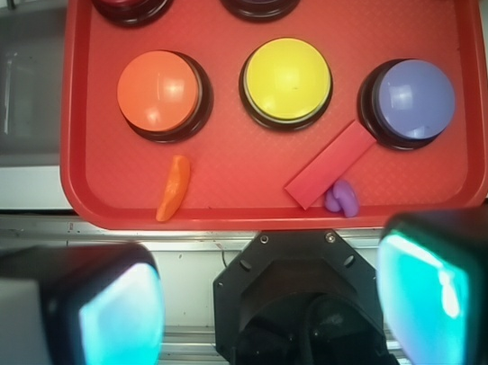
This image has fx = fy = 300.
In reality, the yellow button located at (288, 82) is 8.0 centimetres wide.
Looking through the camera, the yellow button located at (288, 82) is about 25.1 centimetres away.
